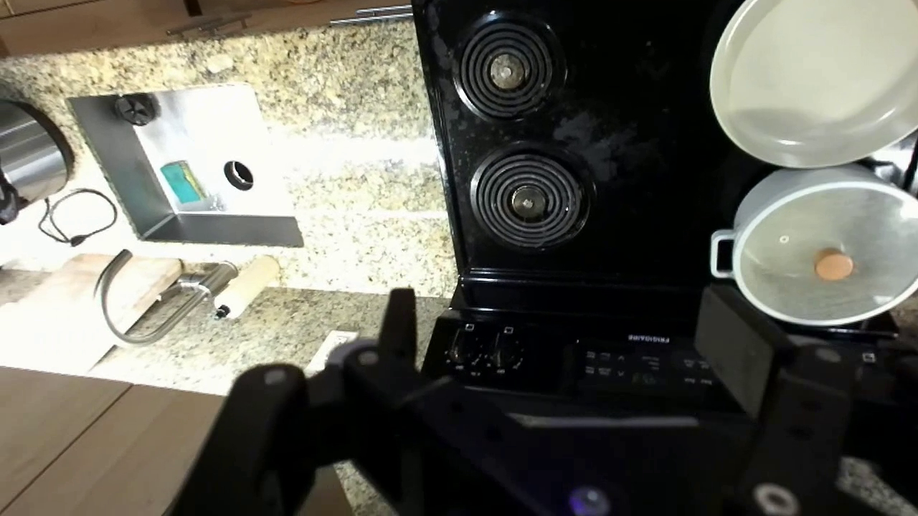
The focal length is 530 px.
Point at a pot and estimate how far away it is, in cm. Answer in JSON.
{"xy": [823, 233], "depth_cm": 80.2}
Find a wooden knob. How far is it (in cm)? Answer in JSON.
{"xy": [833, 262], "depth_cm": 79.5}
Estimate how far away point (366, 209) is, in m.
1.135
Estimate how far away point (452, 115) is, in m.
0.919
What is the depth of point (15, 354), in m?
1.193
